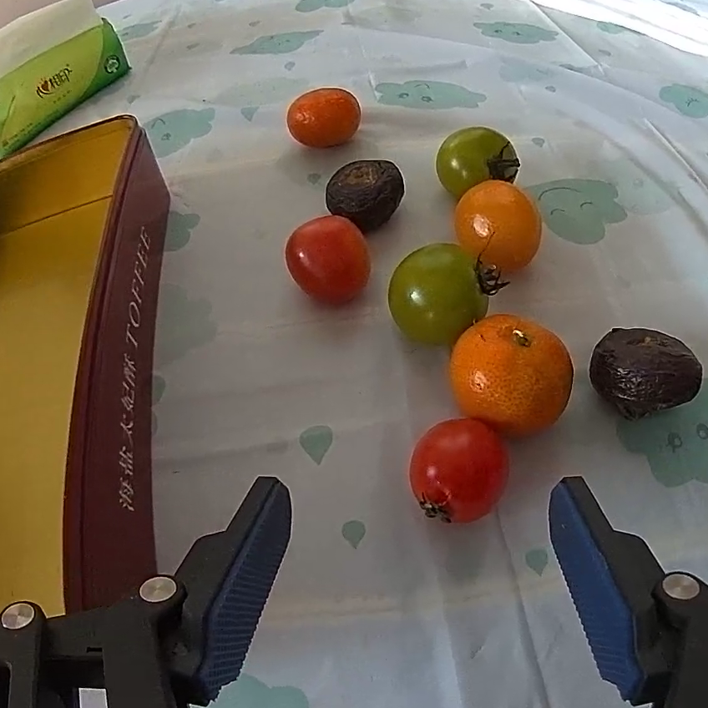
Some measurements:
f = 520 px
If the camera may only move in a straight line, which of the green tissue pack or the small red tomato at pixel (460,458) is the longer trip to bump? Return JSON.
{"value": "the green tissue pack"}

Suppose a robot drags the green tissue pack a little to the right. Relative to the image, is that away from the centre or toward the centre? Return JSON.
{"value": "toward the centre"}

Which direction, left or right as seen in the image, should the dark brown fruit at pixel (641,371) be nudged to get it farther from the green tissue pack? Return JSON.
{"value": "right"}

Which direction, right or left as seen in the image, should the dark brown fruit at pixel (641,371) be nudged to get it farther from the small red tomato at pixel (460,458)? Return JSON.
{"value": "right"}

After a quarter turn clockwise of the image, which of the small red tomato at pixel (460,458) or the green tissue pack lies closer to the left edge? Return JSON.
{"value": "the small red tomato"}

